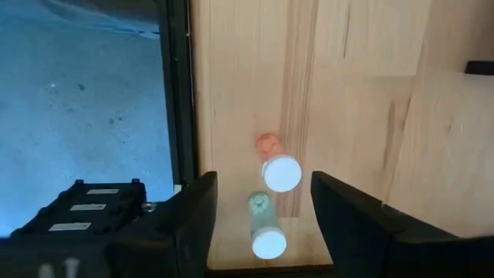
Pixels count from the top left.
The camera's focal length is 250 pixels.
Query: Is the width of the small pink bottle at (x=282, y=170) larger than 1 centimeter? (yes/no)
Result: yes
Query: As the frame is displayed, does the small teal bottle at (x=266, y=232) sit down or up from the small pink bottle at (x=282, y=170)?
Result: down
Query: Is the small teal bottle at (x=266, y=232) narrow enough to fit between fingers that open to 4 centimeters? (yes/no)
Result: yes
